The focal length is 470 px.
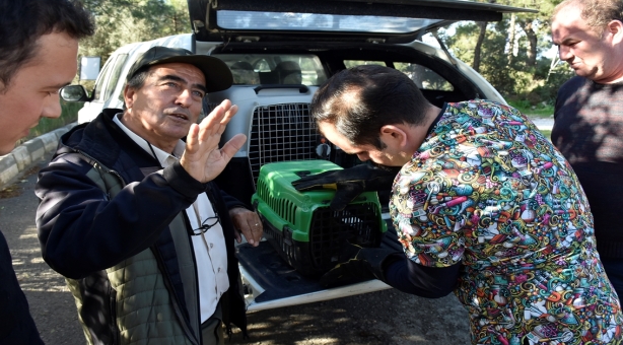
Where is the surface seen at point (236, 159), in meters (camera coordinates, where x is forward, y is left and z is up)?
(3.45, 0.55, 0.09)

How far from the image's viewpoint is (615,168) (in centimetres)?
219

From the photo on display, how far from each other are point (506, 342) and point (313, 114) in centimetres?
107

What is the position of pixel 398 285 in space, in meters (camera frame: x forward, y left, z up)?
(1.79, -0.33, -0.43)

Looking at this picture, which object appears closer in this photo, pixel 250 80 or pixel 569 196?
pixel 569 196

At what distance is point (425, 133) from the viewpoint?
1.60 m

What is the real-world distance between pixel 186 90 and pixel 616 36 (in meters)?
2.00

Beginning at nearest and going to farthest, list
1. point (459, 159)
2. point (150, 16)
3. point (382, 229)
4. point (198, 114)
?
point (459, 159) < point (198, 114) < point (382, 229) < point (150, 16)

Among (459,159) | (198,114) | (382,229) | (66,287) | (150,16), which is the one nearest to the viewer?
(459,159)

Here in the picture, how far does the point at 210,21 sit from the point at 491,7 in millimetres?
1819

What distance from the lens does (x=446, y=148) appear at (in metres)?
1.49

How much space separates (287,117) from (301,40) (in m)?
0.71

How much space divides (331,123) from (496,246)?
0.69 metres

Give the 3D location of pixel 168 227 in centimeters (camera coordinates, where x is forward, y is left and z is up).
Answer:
(175, 54, -21)

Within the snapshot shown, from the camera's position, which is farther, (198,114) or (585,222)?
(198,114)

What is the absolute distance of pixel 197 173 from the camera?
1357mm

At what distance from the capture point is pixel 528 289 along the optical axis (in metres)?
1.55

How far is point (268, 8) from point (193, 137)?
142 cm

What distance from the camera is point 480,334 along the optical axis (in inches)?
67.3

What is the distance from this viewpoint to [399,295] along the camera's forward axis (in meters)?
3.98

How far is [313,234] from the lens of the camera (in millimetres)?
2749

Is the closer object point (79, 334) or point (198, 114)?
point (198, 114)

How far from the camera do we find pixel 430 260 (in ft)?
5.00
